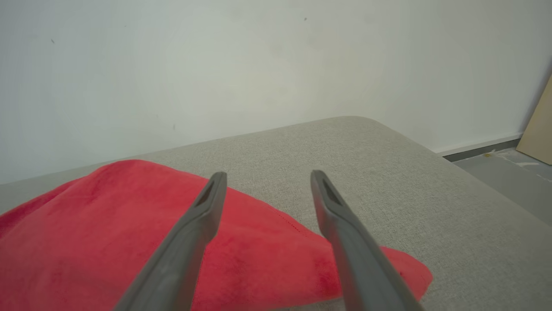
**Question:** Depth estimate for the surface at [200, 82], please. Reply in plain English.
**Answer:** The surface at [200, 82] is at a depth of 52.6 centimeters.

**Question:** The surface at [282, 296]: less than 7 centimeters from camera?
**Answer:** nope

**Question:** Which sits in front relative to the camera, the surface at [185, 167] or the surface at [446, 34]? Reply in plain English.
**Answer:** In the depth comparison of the surface at [185, 167] and the surface at [446, 34], the closer one is the surface at [185, 167].

